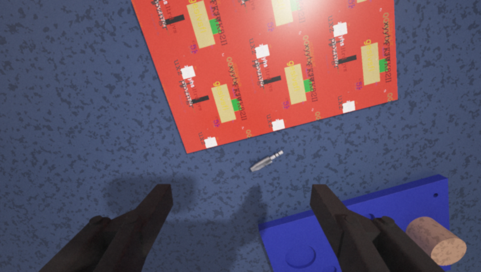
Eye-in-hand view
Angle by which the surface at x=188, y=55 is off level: 0°
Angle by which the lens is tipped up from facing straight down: 16°
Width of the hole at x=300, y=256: 0.035 meters
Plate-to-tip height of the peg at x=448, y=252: 0.030 meters
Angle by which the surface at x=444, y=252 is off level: 0°
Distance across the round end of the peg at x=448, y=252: 0.033 meters
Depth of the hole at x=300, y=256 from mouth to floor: 0.003 meters
